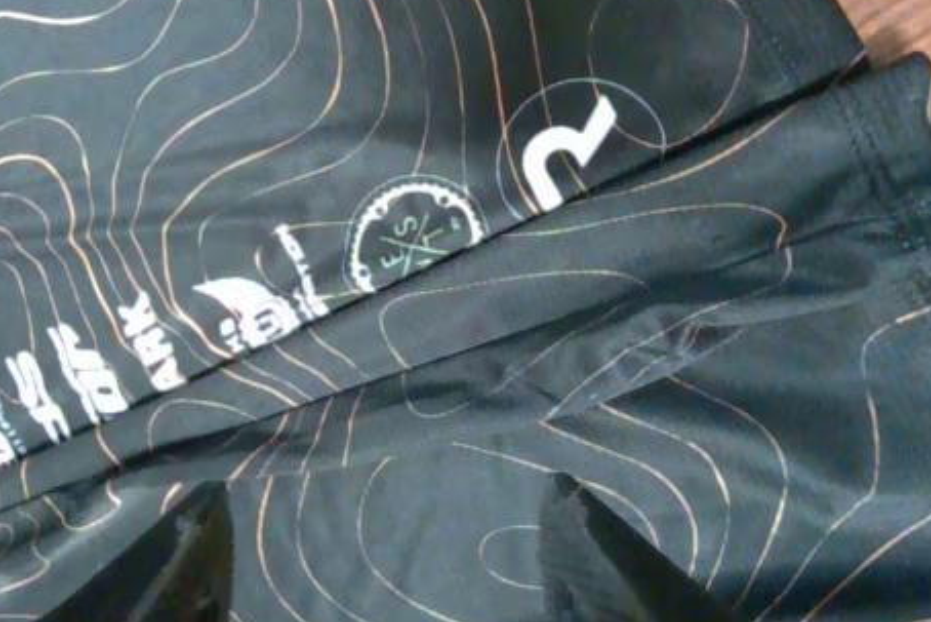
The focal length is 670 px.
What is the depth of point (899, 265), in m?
0.166
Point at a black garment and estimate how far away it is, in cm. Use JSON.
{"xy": [361, 218], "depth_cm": 20.1}
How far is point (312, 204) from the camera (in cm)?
20.4
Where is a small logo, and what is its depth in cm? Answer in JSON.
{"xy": [261, 321], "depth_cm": 21.4}
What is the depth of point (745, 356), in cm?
17.8
